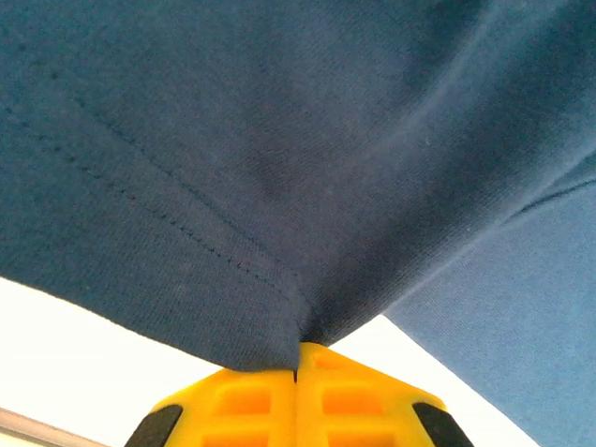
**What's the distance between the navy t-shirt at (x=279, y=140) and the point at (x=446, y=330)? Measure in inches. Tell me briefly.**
3.6 in or so.

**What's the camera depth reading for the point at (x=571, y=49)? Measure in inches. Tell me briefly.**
That's 3.3 in.

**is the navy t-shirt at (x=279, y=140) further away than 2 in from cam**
Yes.

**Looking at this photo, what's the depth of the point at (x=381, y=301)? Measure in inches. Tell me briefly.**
4.2 in, roughly.

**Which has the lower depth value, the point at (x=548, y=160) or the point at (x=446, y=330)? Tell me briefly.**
The point at (x=548, y=160), it seems.

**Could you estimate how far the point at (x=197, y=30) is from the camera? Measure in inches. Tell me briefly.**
The camera is 2.9 in from the point at (x=197, y=30).

